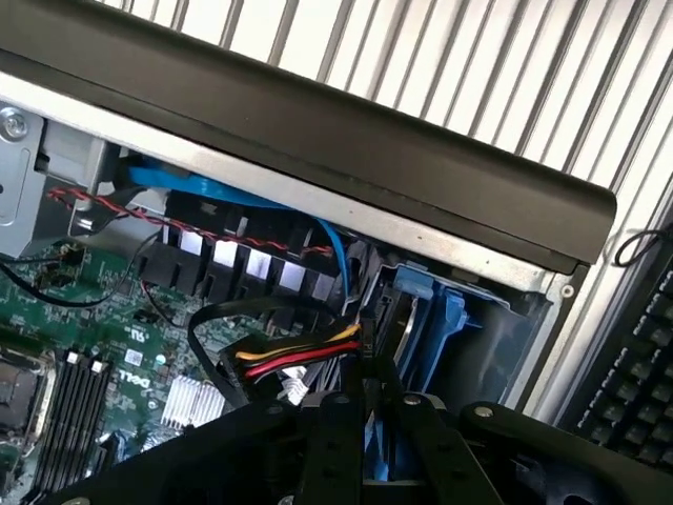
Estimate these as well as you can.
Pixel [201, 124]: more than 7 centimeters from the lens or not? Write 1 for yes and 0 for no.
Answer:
1
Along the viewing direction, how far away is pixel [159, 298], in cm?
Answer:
33.0
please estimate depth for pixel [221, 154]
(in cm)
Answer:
16.0
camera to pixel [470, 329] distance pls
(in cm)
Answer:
22.7
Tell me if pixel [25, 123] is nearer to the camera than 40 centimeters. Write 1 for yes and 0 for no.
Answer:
1
